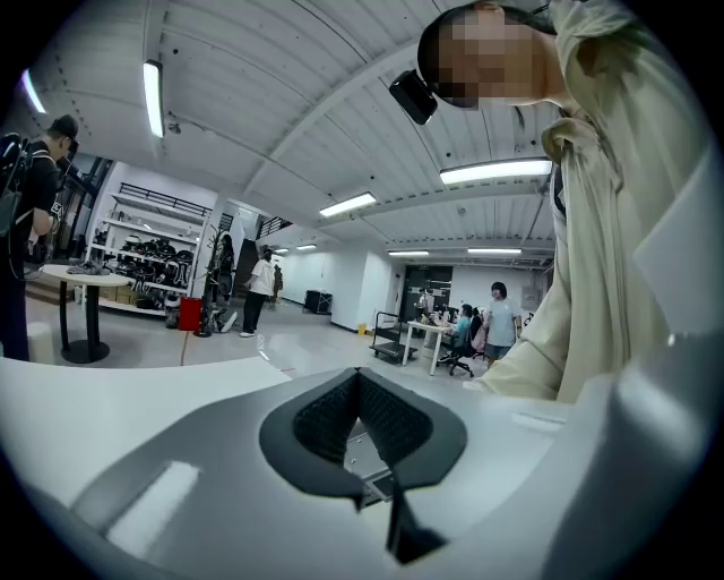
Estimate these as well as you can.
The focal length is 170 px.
Point x=489, y=261 further away than point x=348, y=216?
Answer: yes
Camera distance of point x=432, y=326, in m? Leave out the unit.
Answer: 2.44
Tell me the distance from the viewpoint to point x=391, y=352. Report lengths in m. Leave out the unit.
Answer: 2.55
